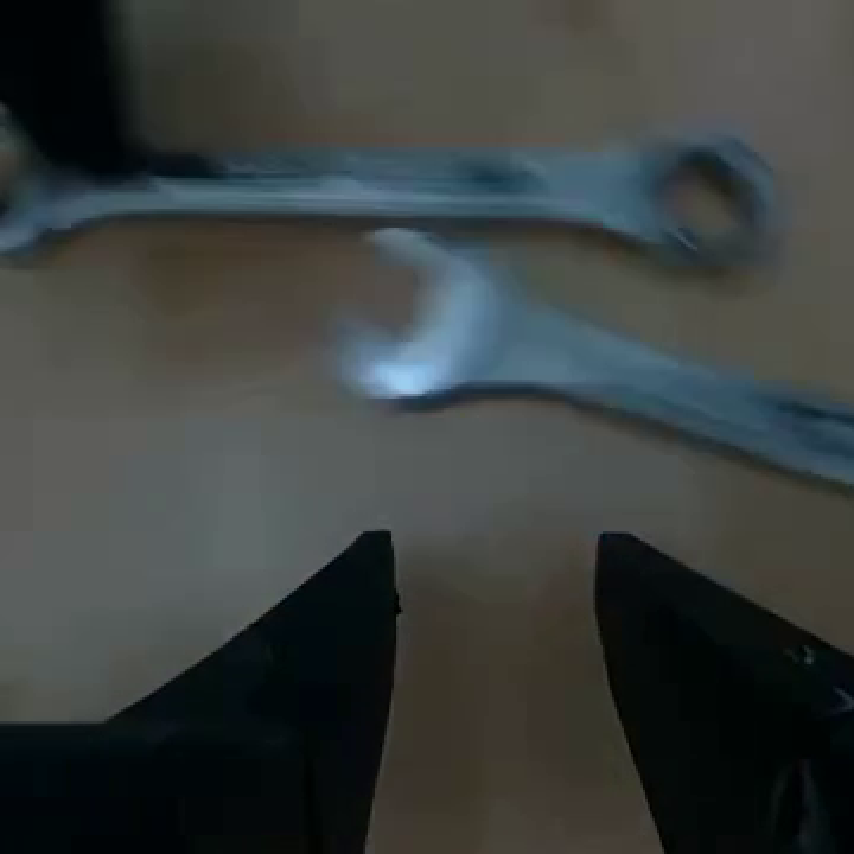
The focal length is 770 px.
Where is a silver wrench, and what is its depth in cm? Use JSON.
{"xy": [606, 188], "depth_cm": 13.3}
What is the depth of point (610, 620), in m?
0.098
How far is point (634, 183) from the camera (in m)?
0.133
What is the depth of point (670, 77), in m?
0.138
